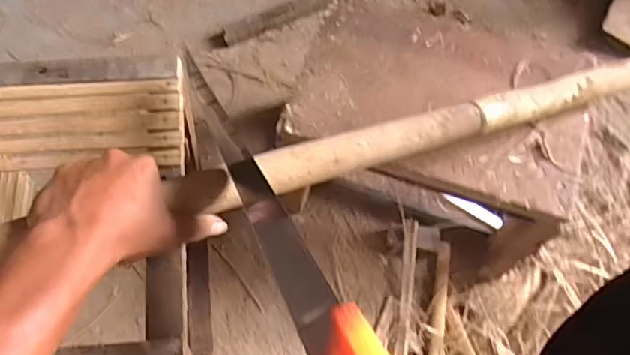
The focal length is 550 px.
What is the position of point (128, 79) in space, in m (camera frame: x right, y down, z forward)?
(-0.181, -0.095, 0.519)

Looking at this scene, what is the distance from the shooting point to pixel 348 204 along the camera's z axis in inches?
31.81

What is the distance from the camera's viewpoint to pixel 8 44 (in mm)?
939

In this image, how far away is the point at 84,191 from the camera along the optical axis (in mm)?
369

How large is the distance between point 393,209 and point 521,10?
19.12 inches

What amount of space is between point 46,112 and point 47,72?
1.78 inches

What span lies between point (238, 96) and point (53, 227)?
0.582 m

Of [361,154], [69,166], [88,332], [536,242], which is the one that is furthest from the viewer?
[88,332]

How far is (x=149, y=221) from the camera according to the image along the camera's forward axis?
39.7 centimetres

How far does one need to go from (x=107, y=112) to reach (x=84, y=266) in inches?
8.36

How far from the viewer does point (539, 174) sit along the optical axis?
60.4cm

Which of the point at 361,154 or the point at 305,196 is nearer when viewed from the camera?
the point at 361,154

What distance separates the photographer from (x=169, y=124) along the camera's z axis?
491 mm

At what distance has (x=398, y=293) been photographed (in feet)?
2.457

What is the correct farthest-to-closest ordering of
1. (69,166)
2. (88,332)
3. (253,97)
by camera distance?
(253,97) → (88,332) → (69,166)

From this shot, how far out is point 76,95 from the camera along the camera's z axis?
0.506 meters

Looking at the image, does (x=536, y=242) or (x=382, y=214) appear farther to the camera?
(x=382, y=214)

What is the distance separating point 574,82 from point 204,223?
41.8 centimetres

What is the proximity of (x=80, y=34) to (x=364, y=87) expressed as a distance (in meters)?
0.589

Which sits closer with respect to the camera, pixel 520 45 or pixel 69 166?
pixel 69 166

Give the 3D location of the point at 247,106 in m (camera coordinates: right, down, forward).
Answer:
(-0.111, -0.114, 0.886)

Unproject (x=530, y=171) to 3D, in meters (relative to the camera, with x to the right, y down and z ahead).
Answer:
(0.226, -0.006, 0.604)

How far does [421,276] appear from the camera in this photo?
2.499 ft
